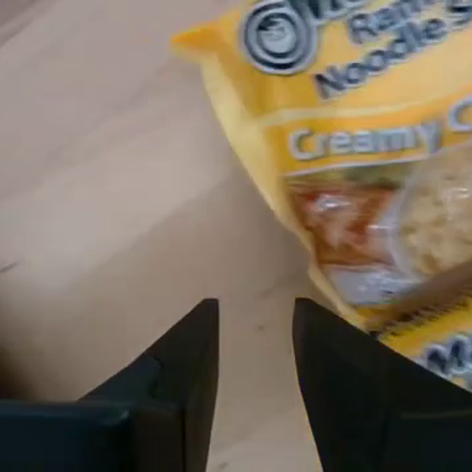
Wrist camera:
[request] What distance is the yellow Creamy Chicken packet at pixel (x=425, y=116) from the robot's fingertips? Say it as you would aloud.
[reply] Eight centimetres
